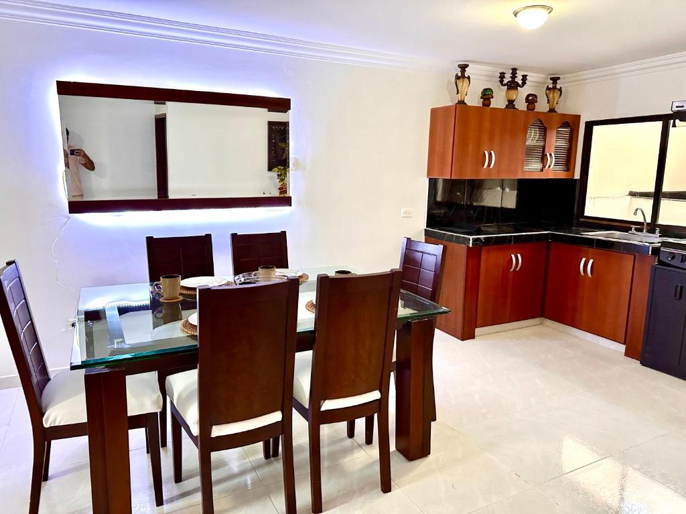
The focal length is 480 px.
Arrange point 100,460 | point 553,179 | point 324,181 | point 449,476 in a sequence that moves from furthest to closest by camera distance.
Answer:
point 553,179
point 324,181
point 449,476
point 100,460

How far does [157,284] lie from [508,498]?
202 cm

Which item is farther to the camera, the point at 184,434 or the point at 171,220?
the point at 171,220

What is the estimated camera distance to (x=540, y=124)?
14.7ft

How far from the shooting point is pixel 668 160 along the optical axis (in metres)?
4.05

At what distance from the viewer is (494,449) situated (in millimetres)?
2525

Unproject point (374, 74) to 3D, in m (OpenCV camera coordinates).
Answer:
(0.26, -1.51, 3.99)

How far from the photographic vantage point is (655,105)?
4.06 m

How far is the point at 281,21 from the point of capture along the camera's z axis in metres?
3.12

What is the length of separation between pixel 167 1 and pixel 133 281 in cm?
181

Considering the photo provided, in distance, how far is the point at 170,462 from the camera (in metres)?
2.38

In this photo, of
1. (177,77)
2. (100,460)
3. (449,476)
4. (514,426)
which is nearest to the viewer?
(100,460)

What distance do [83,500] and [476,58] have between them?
13.2 ft

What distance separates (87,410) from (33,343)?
492 millimetres

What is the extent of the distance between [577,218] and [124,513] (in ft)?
14.9

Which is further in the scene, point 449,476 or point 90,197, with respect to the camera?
point 90,197

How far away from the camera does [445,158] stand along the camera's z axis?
4.13 meters

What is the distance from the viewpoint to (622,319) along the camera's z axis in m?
3.85

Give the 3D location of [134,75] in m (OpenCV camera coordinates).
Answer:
(-1.37, -1.20, 3.18)

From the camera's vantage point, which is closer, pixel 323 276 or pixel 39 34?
pixel 323 276

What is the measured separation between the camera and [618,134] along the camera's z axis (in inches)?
175

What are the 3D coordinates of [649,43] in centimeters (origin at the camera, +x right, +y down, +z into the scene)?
(221, -155, 349)

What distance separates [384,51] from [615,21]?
1633 mm
